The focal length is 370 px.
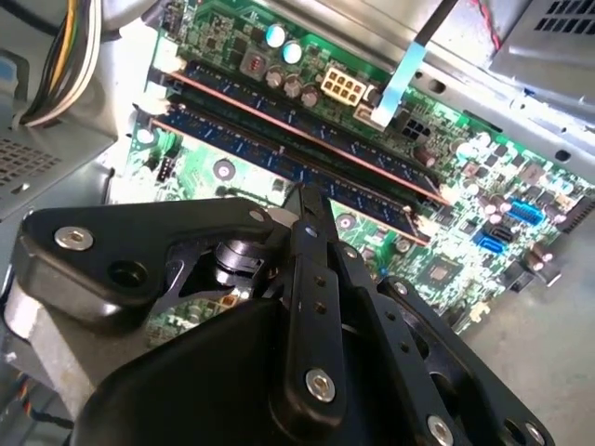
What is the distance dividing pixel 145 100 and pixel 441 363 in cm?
15.8

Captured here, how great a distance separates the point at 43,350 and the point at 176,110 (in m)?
0.128

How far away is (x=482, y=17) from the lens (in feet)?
0.570

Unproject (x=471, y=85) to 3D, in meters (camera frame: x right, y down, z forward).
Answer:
(0.091, -0.071, 0.189)

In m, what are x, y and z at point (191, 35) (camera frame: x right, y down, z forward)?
(-0.048, -0.085, 0.166)

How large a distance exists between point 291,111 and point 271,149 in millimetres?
20

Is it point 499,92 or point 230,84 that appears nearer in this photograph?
point 230,84

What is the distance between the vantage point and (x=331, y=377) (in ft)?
0.214

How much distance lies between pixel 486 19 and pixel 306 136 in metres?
0.107

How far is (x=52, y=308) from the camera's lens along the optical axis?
6.5 centimetres

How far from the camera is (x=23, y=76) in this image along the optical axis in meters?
0.184

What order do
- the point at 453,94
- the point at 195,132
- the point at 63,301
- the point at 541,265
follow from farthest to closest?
the point at 541,265 → the point at 453,94 → the point at 195,132 → the point at 63,301

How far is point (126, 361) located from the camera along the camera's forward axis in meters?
0.064

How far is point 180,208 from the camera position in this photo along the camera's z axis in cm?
9.5

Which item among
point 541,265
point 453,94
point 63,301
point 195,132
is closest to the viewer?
point 63,301

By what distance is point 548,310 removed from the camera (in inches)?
8.28

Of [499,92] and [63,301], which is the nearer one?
[63,301]

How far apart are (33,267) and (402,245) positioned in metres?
0.192

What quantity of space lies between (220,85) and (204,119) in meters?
0.020

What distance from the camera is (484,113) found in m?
0.193

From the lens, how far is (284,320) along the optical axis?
79 millimetres

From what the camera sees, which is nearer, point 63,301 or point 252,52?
point 63,301

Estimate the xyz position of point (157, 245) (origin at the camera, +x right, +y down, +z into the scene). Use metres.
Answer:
(-0.030, 0.005, 0.078)
